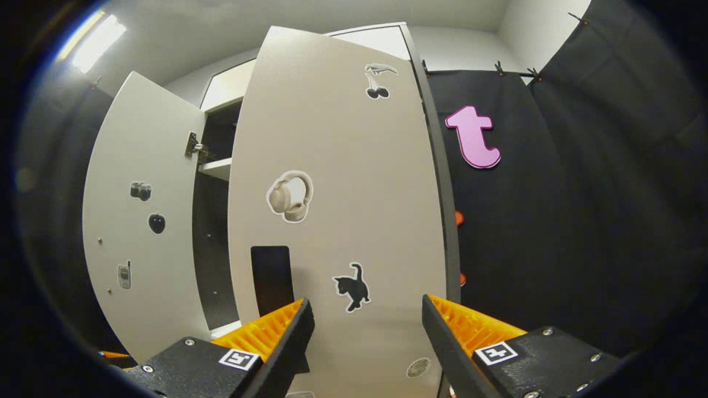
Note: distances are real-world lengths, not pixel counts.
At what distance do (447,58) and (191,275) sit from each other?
6.242ft

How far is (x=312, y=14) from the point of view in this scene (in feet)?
4.49

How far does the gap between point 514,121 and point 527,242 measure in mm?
517

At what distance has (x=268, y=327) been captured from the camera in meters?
0.11

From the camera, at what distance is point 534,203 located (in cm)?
61.9

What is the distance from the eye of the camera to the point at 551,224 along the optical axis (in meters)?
0.57

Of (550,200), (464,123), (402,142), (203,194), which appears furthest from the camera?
(464,123)

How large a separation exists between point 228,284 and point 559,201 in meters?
1.06

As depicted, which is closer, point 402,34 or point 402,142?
point 402,142

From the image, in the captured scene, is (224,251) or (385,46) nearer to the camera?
(385,46)

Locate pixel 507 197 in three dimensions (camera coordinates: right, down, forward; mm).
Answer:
(516, 2, 665)

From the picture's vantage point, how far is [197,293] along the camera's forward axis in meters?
0.37

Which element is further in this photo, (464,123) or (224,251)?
(464,123)

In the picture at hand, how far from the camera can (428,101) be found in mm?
301

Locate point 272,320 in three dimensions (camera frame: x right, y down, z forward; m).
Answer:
(-0.049, 0.083, 0.115)

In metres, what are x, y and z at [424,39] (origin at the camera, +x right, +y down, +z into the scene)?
(0.555, -1.446, 1.386)

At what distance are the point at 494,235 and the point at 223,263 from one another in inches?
31.44

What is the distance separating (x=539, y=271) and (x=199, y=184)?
3.359 ft

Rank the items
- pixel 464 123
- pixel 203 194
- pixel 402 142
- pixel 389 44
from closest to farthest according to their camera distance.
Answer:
pixel 402 142
pixel 389 44
pixel 203 194
pixel 464 123

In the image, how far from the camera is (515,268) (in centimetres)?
59.9

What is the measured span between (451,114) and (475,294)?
749 mm

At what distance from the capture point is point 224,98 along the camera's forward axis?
0.43 m

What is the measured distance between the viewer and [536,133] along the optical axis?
64.9cm
